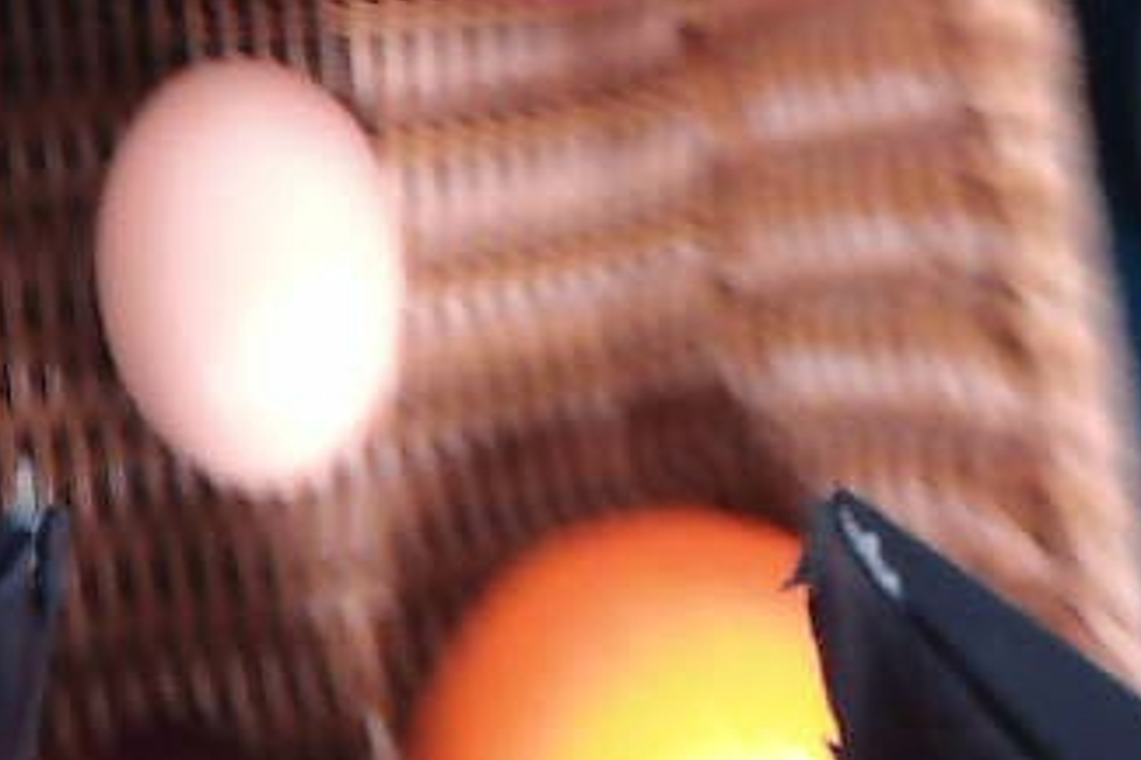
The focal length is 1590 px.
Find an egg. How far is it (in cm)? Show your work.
Location: (246, 222)
Edges: (248, 61), (248, 488)
Apparent size = 488 - 61 = 427 px
Real size: about 5.9 cm
Depth = focal length * real size / apparent size = 1590 * 5.9 / 427 = 22.0 cm
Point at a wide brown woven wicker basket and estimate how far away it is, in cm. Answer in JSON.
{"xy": [750, 229], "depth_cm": 26.1}
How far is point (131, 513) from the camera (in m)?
0.245
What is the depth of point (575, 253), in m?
0.264
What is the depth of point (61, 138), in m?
0.246
